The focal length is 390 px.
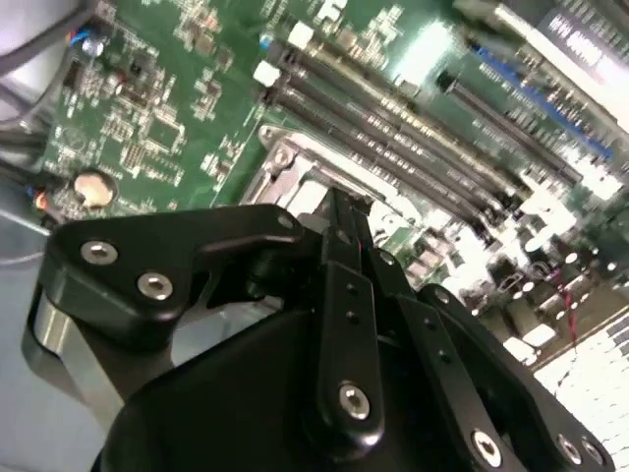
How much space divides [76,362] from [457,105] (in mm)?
183

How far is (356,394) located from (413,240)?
17.5cm

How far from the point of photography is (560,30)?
0.353 ft

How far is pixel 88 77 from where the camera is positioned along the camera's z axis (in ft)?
0.604

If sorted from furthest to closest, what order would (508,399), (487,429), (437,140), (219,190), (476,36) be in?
1. (219,190)
2. (437,140)
3. (476,36)
4. (508,399)
5. (487,429)

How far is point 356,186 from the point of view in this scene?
0.207 meters

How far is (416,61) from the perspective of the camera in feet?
0.579

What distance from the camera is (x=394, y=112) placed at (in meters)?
0.187

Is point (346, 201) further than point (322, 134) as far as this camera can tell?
No

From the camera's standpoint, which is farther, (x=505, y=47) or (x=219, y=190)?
(x=219, y=190)

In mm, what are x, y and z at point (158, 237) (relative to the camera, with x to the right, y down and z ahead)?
(-33, 1, 83)

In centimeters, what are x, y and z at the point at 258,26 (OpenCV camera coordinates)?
(-2.4, -9.2, 17.0)

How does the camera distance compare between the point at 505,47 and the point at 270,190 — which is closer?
the point at 505,47

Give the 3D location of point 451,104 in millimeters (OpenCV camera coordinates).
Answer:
(67, -62, 187)

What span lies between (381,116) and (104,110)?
5.43 inches

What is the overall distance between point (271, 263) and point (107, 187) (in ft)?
0.490

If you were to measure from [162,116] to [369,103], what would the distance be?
0.337ft

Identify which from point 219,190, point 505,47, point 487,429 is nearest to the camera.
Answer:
point 487,429

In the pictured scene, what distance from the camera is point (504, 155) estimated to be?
20.0 cm

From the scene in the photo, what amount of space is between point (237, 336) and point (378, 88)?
0.476 feet

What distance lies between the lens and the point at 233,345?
2.87 inches

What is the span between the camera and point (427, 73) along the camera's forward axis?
17.9cm

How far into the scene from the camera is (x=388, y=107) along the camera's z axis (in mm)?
186
